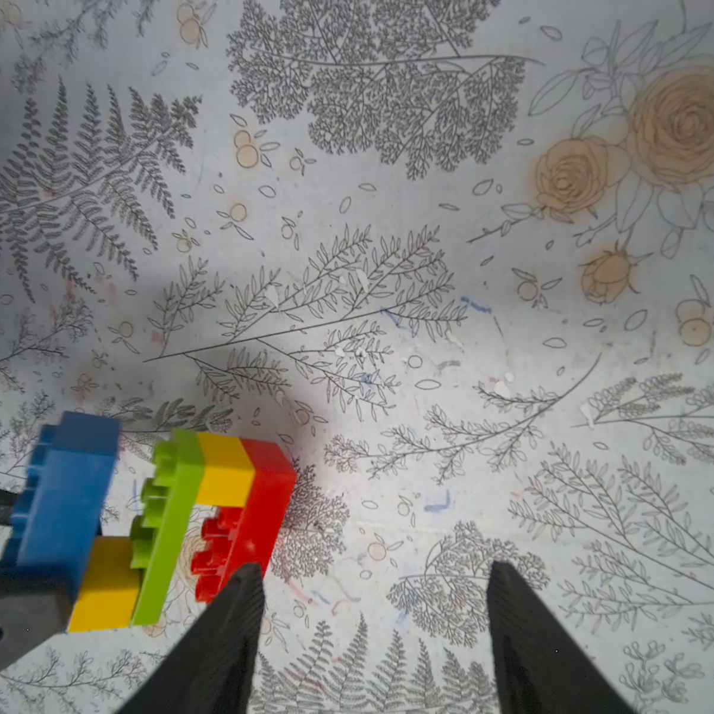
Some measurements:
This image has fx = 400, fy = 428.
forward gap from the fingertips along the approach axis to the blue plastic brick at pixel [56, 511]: 3.3 cm
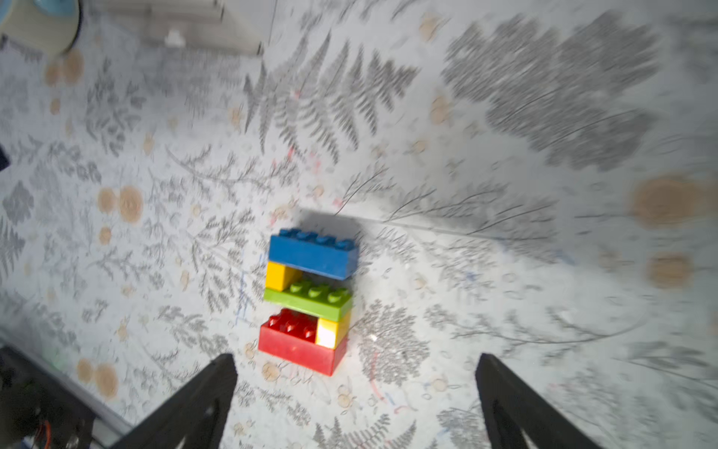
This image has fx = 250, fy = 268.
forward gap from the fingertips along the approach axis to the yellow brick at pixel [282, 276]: 9.1 cm
